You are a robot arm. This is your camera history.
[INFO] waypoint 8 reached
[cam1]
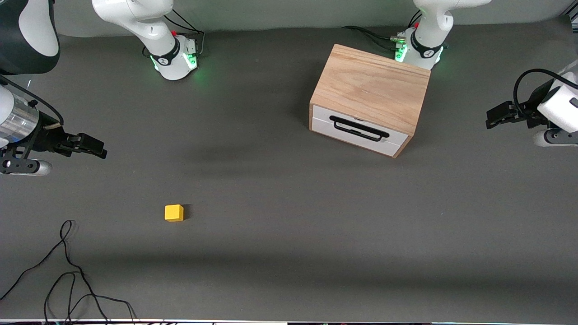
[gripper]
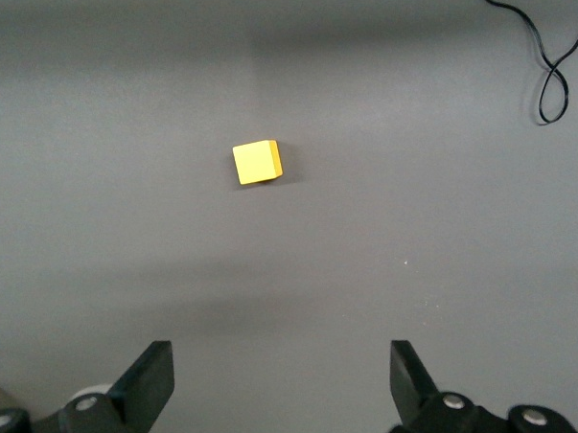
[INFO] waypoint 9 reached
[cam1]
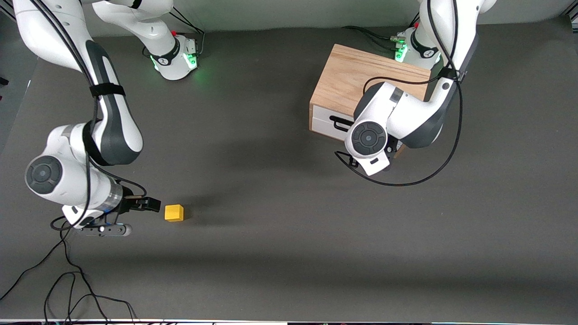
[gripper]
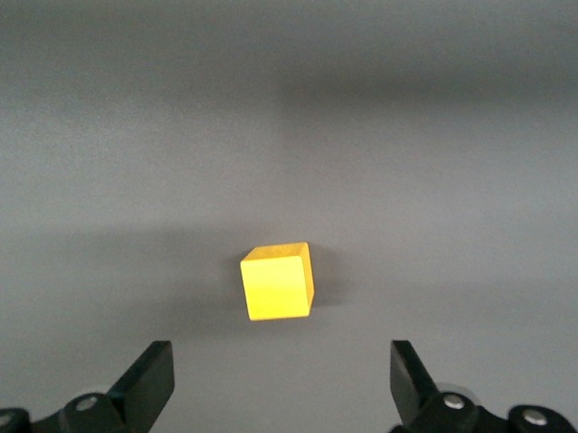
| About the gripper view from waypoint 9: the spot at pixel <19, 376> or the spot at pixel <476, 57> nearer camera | the spot at pixel <476, 57> |
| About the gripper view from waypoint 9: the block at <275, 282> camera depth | 286 mm |
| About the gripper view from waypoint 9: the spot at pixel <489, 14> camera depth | 303 mm |
